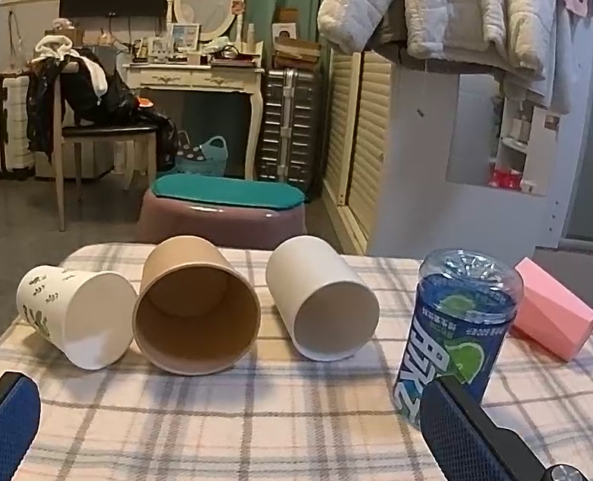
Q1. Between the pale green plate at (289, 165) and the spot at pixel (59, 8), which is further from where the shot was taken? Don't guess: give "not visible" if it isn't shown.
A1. not visible

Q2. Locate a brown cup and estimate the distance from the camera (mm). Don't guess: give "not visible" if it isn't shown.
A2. (195, 307), 381 mm

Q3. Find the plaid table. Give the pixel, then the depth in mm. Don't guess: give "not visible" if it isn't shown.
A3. (231, 470), 242 mm

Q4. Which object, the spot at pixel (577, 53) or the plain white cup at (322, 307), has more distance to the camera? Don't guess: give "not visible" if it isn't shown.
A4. The spot at pixel (577, 53).

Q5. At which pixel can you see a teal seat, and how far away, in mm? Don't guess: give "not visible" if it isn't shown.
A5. (228, 192), 925 mm

